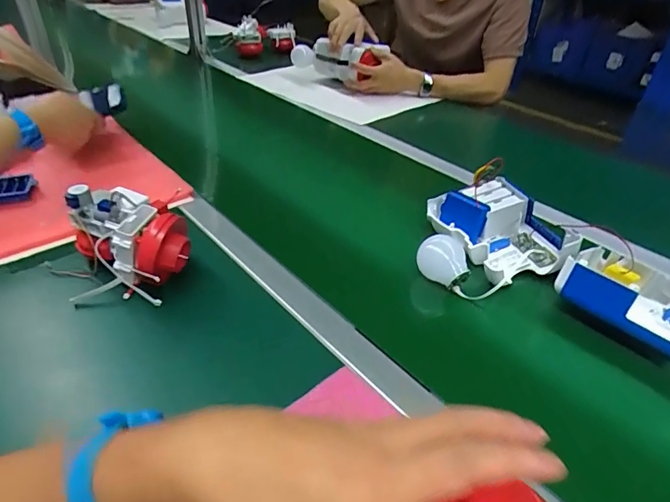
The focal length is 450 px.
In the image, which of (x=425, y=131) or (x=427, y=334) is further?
(x=425, y=131)

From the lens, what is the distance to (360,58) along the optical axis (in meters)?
1.057

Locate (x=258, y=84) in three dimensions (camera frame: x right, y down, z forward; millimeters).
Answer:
(-203, -440, 1197)

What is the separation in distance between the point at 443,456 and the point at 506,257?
0.456 m

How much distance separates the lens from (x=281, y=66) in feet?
4.060

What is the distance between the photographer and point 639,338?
48.1 cm

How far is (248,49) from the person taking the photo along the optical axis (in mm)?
1168

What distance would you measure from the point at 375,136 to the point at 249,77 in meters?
0.374

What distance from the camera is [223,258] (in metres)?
0.595

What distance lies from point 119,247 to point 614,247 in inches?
24.29

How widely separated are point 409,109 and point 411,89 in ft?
0.155

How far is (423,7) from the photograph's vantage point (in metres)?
1.189

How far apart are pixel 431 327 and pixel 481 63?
2.844 ft

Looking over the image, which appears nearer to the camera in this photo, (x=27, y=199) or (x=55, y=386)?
(x=55, y=386)

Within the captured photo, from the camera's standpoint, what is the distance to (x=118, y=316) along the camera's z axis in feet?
1.783

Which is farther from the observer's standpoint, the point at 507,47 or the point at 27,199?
the point at 507,47

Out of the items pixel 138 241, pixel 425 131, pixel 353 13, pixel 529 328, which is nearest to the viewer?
pixel 138 241

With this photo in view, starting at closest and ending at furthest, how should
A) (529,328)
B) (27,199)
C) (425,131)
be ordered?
(529,328)
(27,199)
(425,131)

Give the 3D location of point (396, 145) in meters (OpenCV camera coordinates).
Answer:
(0.156, -0.267, 1.148)

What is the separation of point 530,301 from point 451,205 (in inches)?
6.56

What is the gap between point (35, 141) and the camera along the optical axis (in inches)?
24.61

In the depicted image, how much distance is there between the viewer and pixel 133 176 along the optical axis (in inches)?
32.17

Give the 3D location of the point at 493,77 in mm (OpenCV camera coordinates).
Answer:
(394, -431, 1128)
